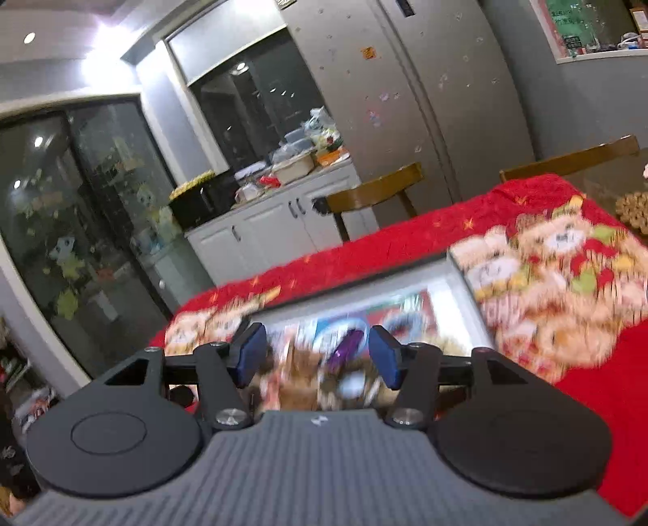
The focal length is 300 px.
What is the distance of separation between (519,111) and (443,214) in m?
1.082

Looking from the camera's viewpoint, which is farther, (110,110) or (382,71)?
(110,110)

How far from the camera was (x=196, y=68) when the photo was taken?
1956 mm

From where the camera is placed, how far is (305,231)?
1.947 meters

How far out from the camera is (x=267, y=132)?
2183mm

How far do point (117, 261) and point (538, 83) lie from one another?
2.532 m

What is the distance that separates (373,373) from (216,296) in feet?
1.742

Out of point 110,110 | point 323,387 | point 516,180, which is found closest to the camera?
point 323,387

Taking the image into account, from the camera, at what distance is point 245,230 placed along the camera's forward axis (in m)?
2.016

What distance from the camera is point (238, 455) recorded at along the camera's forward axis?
0.044 m

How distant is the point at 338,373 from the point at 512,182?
525 millimetres

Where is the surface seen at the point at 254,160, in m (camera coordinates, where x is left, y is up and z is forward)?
(0.531, 0.771, 2.303)

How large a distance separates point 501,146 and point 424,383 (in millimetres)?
1511

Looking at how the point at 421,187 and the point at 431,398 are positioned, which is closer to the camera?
the point at 431,398

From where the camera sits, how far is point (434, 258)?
383mm

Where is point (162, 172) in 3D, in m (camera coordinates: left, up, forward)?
(1.333, 0.714, 2.230)

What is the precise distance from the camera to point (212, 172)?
214.2cm

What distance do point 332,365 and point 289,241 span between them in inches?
67.76

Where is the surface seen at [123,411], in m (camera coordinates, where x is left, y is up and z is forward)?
(0.043, -0.034, 0.049)

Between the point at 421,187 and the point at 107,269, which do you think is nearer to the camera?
the point at 421,187

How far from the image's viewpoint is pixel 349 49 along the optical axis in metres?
1.129

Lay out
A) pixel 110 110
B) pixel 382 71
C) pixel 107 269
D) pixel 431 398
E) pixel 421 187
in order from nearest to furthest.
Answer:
1. pixel 431 398
2. pixel 382 71
3. pixel 421 187
4. pixel 107 269
5. pixel 110 110

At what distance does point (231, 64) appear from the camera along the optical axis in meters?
1.953
